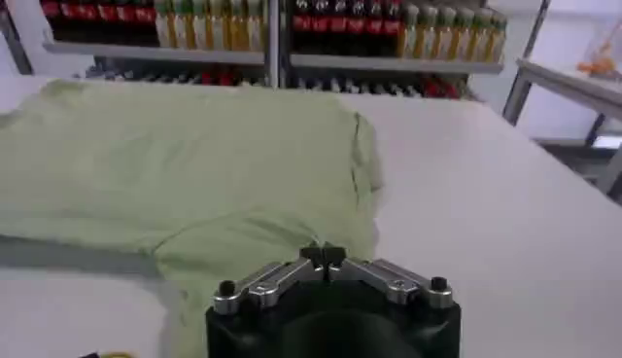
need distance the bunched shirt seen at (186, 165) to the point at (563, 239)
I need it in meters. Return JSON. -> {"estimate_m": 0.412}
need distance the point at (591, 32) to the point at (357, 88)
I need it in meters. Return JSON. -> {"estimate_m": 1.551}
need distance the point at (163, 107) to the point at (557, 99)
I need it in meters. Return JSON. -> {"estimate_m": 2.389}
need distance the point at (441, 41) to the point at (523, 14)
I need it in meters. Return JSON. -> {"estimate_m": 0.782}
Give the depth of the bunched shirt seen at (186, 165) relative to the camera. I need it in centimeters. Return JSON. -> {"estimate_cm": 38.7}
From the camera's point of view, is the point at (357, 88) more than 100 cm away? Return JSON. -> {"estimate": true}
